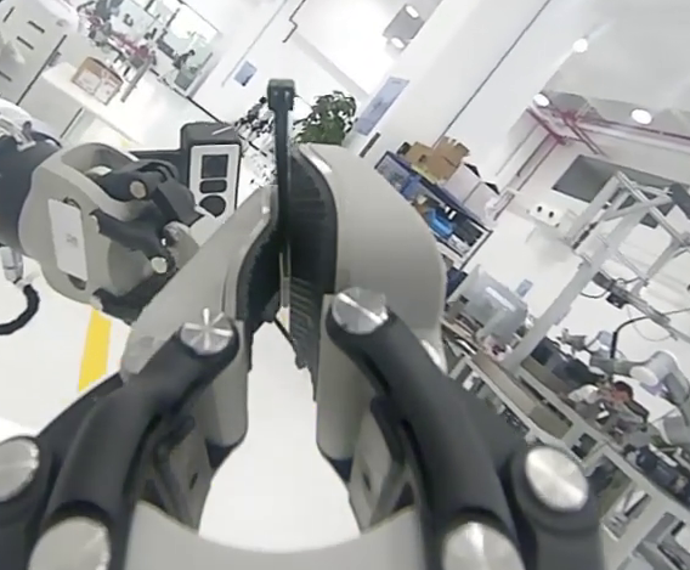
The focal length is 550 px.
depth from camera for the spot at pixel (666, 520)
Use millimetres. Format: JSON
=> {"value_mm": 3894}
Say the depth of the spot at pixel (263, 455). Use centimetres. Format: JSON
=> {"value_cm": 244.2}
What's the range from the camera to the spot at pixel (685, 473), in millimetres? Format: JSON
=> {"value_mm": 3784}
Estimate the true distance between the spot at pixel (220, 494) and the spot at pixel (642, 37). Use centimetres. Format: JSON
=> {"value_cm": 1026.1}
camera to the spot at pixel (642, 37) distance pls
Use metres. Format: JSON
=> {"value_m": 9.175}
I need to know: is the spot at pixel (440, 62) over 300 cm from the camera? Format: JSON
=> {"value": true}
